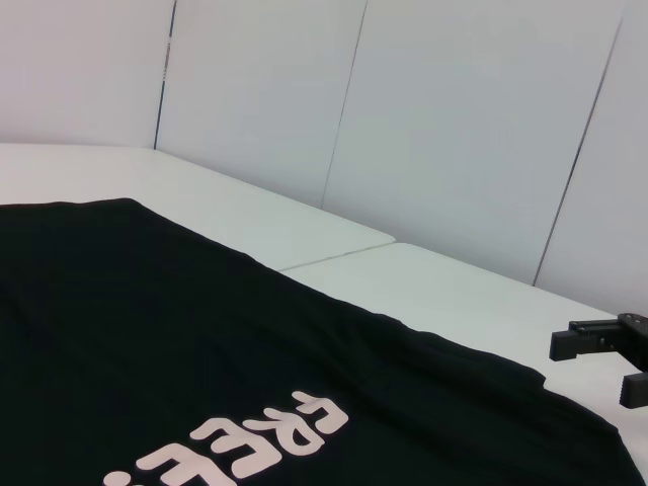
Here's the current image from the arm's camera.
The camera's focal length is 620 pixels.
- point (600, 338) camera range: 48.7 cm
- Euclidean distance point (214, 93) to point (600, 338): 87.5 cm
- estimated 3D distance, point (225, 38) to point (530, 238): 64.4 cm
